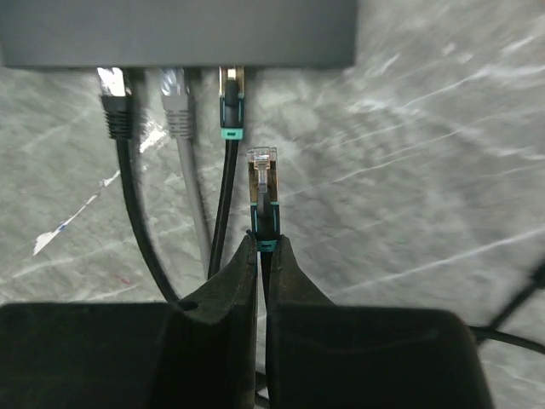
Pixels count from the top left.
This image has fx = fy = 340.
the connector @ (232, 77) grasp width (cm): 1.1
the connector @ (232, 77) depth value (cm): 15.9
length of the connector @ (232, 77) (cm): 3.4
